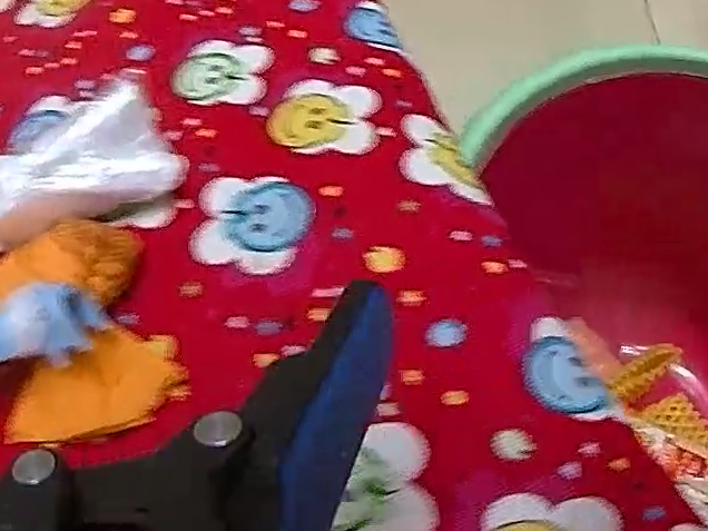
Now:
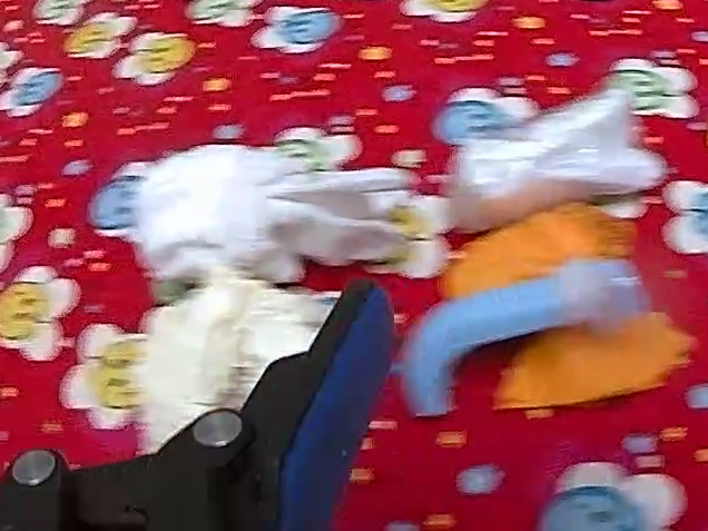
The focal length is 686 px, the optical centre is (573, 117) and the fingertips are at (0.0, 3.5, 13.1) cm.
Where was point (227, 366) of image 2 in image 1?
out of view
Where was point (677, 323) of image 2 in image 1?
[179, 350]
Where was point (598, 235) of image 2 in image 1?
[85, 252]
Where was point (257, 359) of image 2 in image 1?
out of view
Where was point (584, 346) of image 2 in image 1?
[63, 378]
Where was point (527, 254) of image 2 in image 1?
[15, 279]
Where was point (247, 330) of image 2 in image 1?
out of view
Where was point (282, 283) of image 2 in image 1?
out of view
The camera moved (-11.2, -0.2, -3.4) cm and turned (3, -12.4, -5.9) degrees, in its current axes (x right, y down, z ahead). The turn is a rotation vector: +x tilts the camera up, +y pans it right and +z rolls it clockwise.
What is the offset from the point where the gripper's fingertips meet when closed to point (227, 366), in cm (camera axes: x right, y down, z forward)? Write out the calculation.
Same point in image 1: out of view, so can't triangulate
Estimated depth ≈ 14.8 cm
Right of the camera ≈ -8.7 cm
Down from the camera ≈ 6.3 cm
Offset = (right, down, depth) - fingertips = (-8.7, 6.3, 14.8) - (0.0, 3.5, 13.1) = (-8.7, 2.8, 1.7) cm
Would the fingertips close on that exact spot? no
